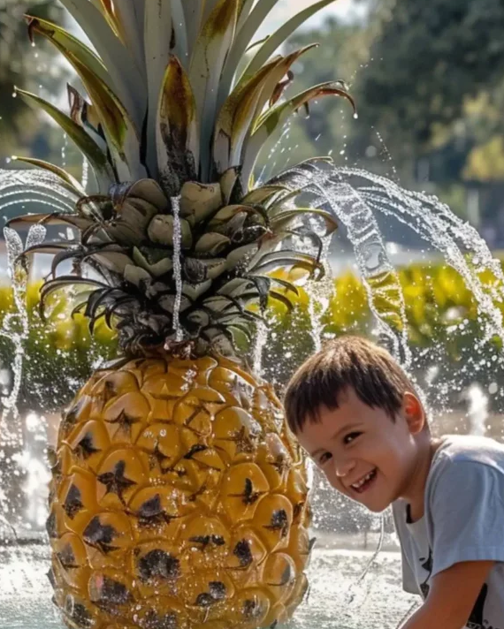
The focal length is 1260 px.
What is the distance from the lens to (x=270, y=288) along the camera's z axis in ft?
12.1

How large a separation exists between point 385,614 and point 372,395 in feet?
5.03

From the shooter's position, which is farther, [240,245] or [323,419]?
[240,245]

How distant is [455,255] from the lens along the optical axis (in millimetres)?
4608

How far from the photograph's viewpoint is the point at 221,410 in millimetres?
3547

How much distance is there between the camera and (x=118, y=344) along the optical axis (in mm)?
3747

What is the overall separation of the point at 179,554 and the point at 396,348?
2.03 metres

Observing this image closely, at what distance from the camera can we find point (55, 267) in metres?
3.61

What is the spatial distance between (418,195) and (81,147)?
4.74 feet

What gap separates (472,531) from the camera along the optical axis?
2.46 m

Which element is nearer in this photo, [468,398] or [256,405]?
[256,405]

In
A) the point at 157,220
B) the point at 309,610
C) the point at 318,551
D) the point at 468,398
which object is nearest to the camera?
the point at 157,220

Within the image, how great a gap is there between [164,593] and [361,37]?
1678 inches

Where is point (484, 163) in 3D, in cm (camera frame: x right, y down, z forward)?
(1117, -725, 6046)

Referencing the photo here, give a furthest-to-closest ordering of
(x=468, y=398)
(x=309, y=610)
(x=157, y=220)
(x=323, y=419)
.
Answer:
(x=468, y=398)
(x=309, y=610)
(x=157, y=220)
(x=323, y=419)

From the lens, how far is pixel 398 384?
2656mm

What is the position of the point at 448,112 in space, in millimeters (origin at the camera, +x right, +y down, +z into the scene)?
(5402, -5548, 34527)

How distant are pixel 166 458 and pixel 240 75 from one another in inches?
45.8

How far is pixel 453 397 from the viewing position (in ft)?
27.1

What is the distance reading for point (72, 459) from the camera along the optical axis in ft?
11.6

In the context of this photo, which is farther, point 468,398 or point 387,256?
point 468,398

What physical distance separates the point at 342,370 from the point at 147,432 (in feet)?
3.30

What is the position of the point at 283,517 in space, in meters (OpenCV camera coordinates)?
(0.09, 0.57, 3.56)
